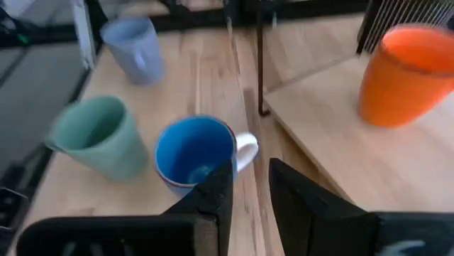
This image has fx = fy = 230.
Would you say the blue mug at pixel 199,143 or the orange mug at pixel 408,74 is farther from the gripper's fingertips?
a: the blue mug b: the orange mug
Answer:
b
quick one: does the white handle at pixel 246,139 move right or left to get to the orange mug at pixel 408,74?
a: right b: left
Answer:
a
